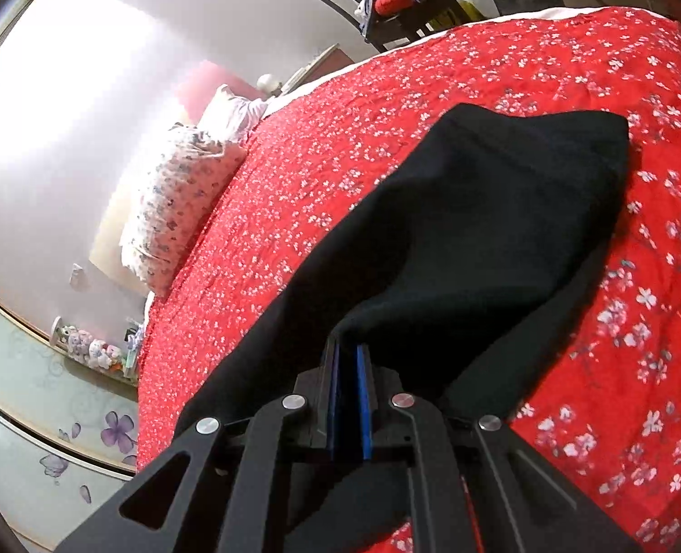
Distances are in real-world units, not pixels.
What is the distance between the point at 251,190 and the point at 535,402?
2.225 ft

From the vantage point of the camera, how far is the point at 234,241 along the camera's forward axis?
542 mm

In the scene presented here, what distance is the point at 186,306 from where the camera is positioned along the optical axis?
2.213 feet

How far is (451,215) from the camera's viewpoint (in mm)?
152

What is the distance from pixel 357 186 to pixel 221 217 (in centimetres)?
63.6

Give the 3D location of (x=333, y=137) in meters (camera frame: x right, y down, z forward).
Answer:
(-0.012, -0.214, 0.396)

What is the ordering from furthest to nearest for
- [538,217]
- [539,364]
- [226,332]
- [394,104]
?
[226,332], [394,104], [538,217], [539,364]

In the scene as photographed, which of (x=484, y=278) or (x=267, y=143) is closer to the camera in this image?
(x=484, y=278)

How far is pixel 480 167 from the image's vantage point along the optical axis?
0.150m

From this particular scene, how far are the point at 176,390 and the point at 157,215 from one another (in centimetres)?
69.4

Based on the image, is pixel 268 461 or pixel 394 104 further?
pixel 394 104

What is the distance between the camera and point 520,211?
12.0 cm

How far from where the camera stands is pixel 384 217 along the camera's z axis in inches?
6.37

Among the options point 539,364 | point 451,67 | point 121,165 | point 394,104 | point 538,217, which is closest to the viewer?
point 539,364

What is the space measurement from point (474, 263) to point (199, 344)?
0.480 metres

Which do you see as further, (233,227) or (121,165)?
(121,165)

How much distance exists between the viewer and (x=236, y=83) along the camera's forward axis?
1.253 metres

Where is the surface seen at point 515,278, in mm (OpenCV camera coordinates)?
(76, 1, 107)

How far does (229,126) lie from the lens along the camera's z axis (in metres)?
1.199

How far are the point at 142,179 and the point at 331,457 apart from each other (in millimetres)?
1226

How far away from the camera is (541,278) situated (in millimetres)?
97

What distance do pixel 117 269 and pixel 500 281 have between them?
195.9 cm

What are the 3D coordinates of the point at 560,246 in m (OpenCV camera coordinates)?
(0.095, -0.013, 0.095)
